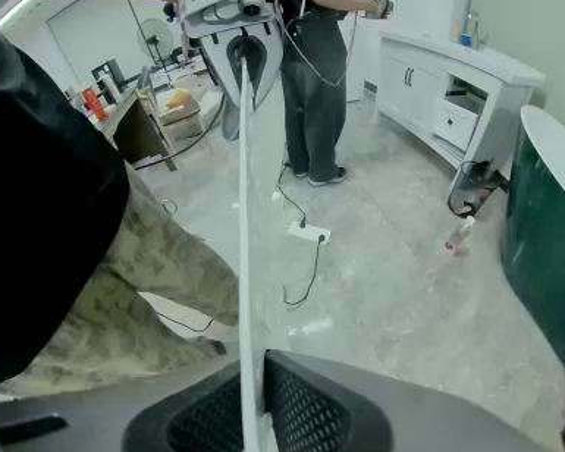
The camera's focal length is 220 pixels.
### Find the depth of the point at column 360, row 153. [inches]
~63.4in

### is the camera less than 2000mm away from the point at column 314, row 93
yes

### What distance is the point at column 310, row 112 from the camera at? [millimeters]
~1109mm

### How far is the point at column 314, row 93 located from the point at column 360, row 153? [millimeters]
~732mm

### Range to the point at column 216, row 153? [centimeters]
~181.3cm

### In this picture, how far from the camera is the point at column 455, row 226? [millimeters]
~1134mm

